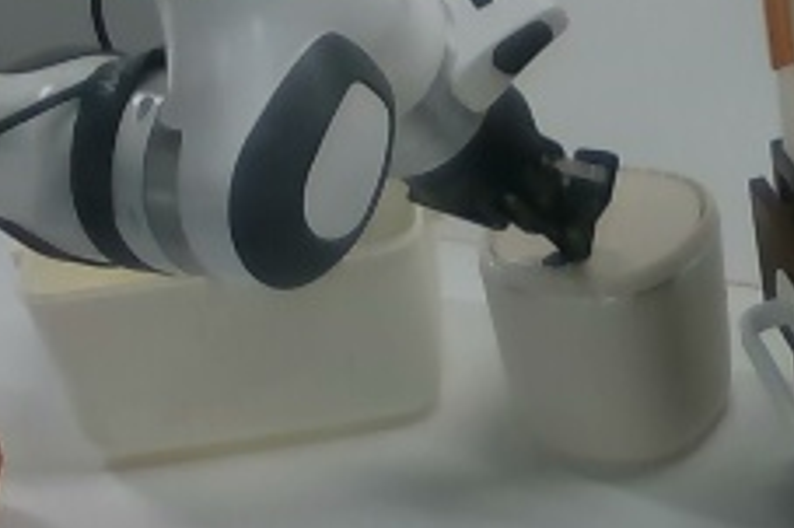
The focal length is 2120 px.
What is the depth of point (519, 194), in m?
1.10
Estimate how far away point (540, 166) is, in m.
1.08
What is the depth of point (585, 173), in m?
1.10
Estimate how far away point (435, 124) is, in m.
1.00
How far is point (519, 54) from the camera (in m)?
1.01
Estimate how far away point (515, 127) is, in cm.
106.1
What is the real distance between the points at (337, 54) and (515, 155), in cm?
16.6
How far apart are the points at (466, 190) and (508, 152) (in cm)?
2.9
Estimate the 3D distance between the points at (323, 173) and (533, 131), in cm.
19.2
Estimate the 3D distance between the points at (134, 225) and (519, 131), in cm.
22.1
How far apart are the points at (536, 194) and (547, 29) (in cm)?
12.2
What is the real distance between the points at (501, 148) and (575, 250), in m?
0.14
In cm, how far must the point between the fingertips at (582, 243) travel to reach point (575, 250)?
1.8
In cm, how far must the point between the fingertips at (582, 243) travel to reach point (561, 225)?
5.3
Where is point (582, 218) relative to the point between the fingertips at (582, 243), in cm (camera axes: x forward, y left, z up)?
-7.2, -0.3, 0.8
